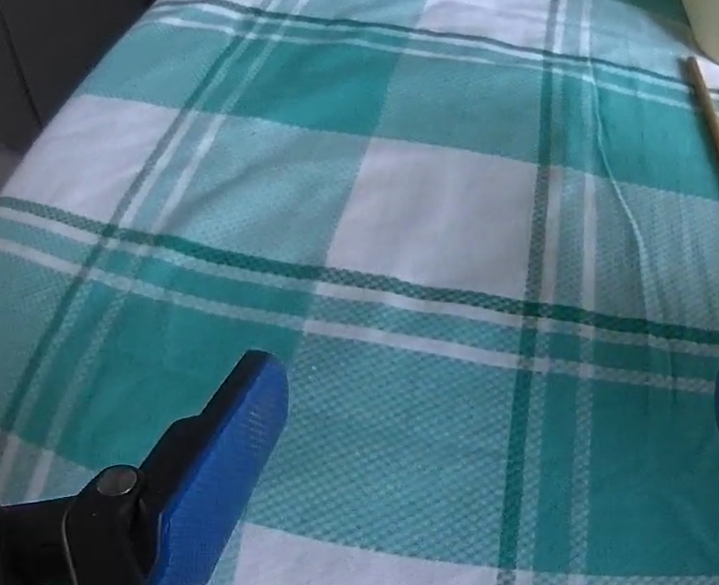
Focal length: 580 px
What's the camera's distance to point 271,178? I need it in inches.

Roughly 9.9 in from the viewpoint.

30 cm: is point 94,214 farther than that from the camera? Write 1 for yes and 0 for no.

0

